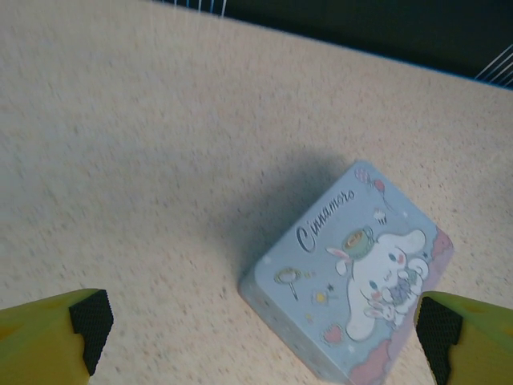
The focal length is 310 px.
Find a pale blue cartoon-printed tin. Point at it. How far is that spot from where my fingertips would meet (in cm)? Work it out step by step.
Where the fingertips would meet: pixel (260, 306), depth ≈ 9.3 cm
Pale blue cartoon-printed tin: pixel (337, 288), depth ≈ 25.2 cm
Ahead = object depth − fingertip depth = 25.2 − 9.3 = 15.9 cm
Right of the fingertips ≈ 6.5 cm
Down from the fingertips ≈ 4.4 cm
Total distance = √(ahead² + right² + down²) = √(15.9² + 6.5² + 4.4²) = 17.7 cm
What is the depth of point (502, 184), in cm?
47.5
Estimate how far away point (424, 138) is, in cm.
47.6
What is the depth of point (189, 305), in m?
0.288
